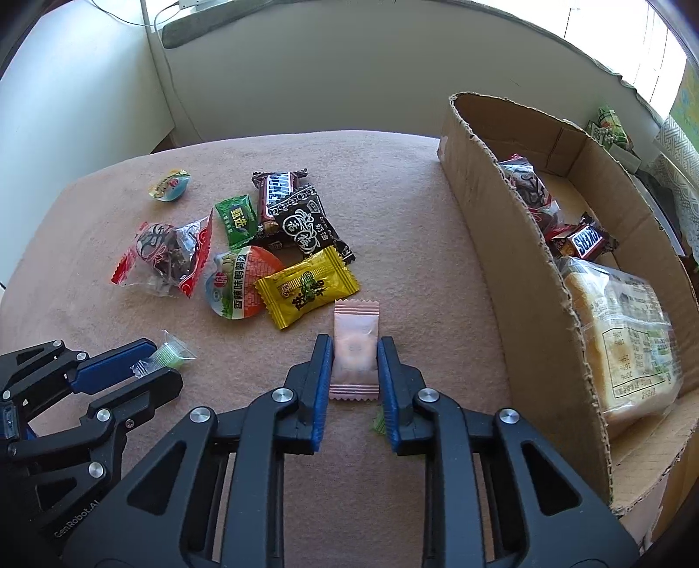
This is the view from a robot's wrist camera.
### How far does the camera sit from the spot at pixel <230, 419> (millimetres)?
About 70 mm

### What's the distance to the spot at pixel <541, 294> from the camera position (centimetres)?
About 8.0 cm

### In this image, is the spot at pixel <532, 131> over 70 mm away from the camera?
Yes

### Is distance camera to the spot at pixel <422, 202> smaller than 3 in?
No

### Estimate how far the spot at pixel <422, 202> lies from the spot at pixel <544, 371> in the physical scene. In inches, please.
About 5.3 in

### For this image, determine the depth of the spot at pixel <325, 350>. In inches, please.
About 4.3 in

